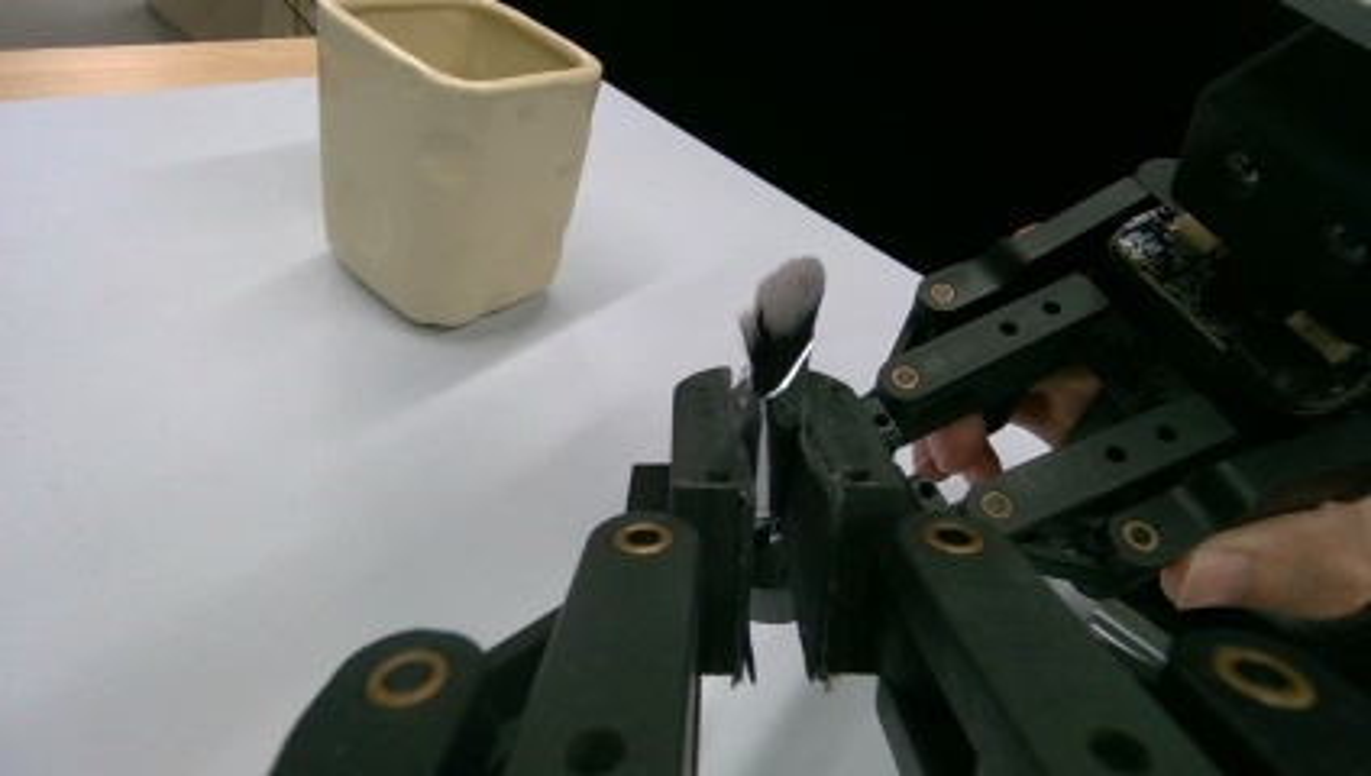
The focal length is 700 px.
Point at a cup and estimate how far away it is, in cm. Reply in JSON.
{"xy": [460, 88], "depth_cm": 22.1}
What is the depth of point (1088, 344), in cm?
14.6
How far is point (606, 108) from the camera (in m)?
0.521
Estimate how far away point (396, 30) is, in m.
0.271
